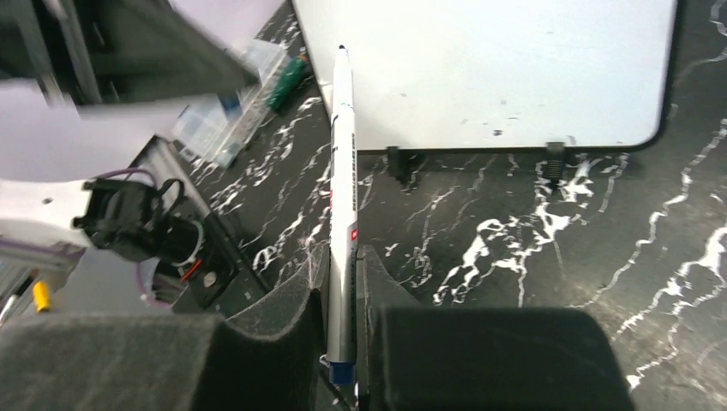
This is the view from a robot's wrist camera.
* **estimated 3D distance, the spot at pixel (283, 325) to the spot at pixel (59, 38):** 216 mm
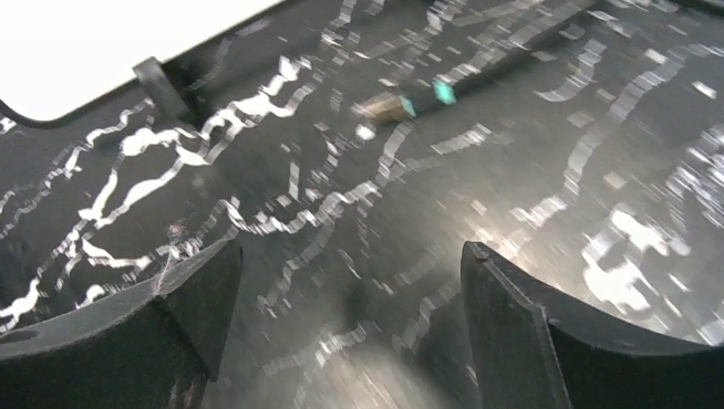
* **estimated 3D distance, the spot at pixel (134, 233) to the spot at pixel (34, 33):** 108 mm
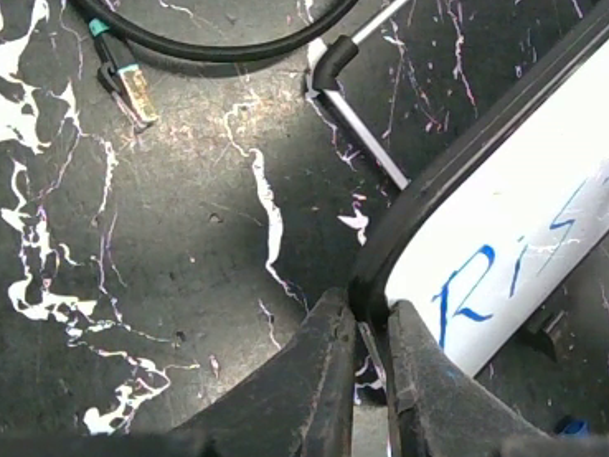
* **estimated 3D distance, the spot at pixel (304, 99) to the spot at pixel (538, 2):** 129 mm
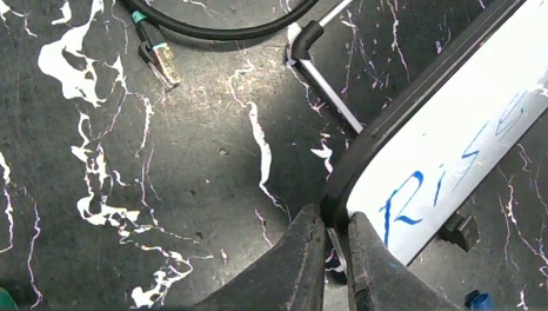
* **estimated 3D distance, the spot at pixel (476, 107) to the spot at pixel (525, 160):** 214 mm
